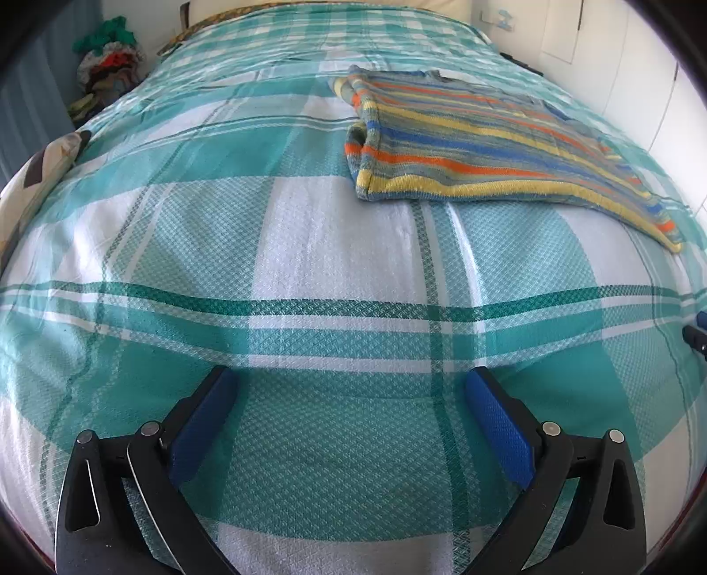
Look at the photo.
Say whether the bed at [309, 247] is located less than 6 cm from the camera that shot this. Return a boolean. False
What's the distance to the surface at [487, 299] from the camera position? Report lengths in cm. 9.7 cm.
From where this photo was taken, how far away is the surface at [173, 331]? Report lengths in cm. 8.9 cm.
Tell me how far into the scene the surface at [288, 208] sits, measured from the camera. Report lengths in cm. 12.3 cm.
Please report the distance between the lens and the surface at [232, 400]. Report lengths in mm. 86 mm.
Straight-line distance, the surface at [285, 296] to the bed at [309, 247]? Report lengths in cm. 2.4 cm.
